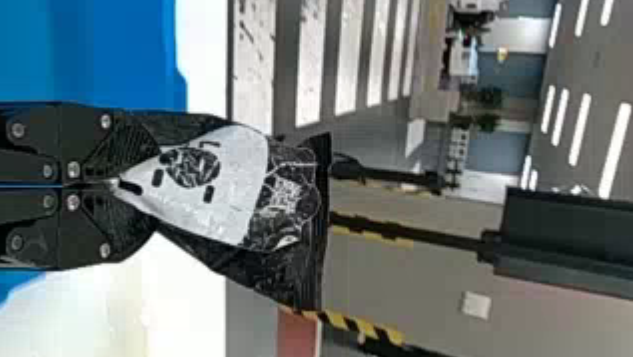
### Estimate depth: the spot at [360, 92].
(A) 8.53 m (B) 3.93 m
B

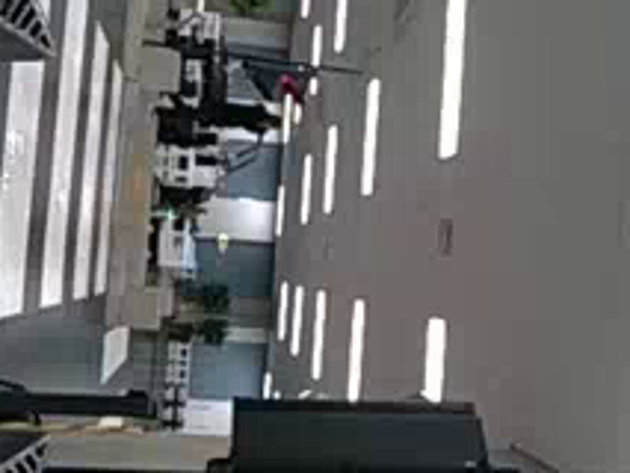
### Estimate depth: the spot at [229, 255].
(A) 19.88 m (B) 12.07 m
B

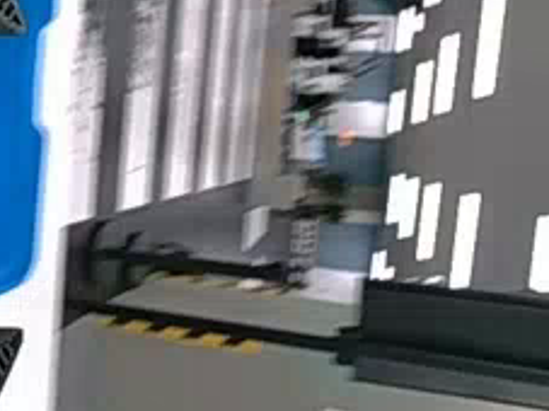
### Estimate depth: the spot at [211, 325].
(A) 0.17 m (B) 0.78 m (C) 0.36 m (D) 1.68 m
D

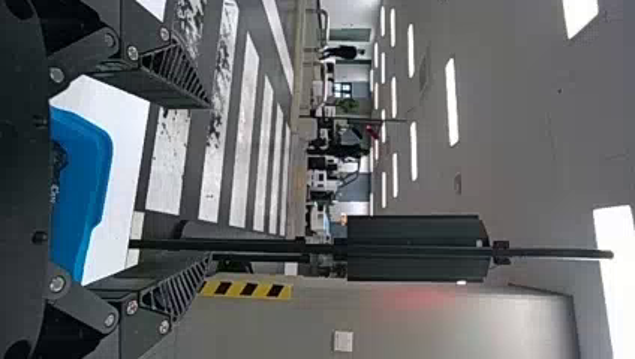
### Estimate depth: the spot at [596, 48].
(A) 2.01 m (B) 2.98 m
A

